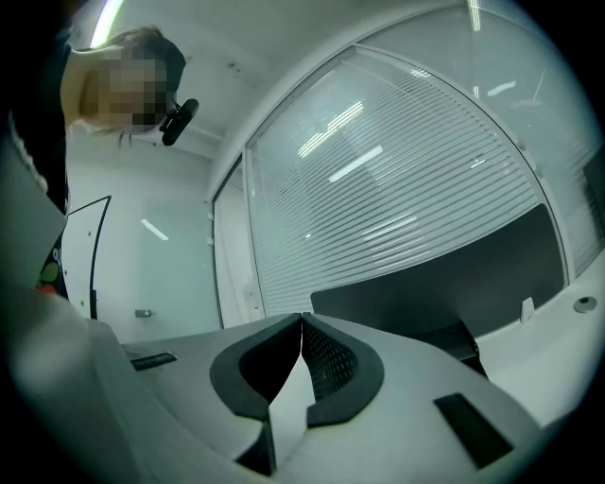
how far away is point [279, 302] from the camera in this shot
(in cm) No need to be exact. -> The depth is 65 cm.
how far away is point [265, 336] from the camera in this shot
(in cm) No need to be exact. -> The depth is 7 cm.
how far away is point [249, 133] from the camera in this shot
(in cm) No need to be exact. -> The depth is 108 cm.
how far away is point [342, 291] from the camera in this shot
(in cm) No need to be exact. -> The depth is 42 cm.
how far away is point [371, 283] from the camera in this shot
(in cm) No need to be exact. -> The depth is 37 cm.
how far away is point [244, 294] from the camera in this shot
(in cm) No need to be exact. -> The depth is 127 cm.
